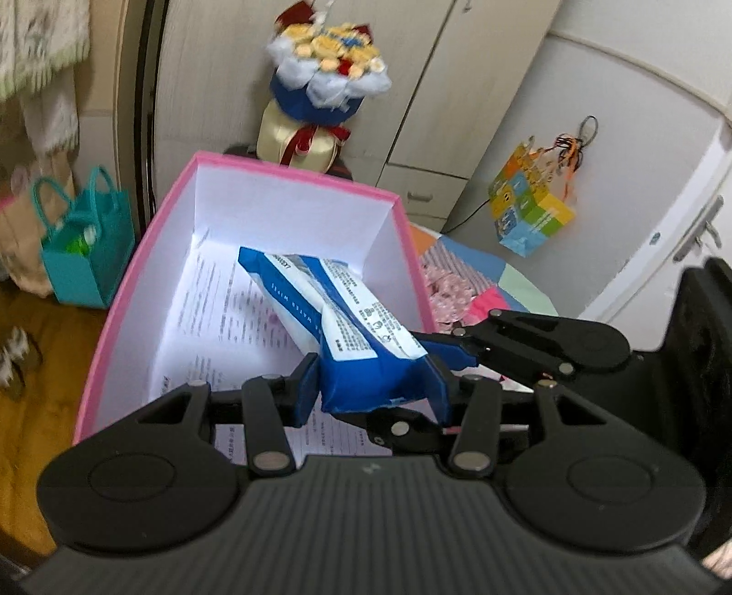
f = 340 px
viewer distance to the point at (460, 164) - 112.5 cm
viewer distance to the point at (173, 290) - 28.1 cm
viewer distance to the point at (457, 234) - 131.4 cm
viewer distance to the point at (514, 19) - 72.9 cm
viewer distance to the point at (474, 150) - 109.1 cm
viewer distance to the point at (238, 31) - 61.6 cm
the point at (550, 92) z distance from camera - 84.0 cm
